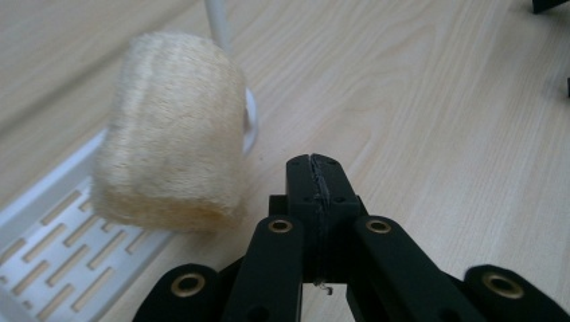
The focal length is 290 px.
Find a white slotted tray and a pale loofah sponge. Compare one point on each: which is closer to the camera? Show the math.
White slotted tray: at (74, 258), depth ≈ 14.2 cm
Pale loofah sponge: at (167, 172), depth ≈ 10.1 cm
Compare the depths: 10.1 < 14.2
Closer to the camera: pale loofah sponge
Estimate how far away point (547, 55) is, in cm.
23.0
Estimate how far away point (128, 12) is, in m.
0.221
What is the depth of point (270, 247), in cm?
6.4
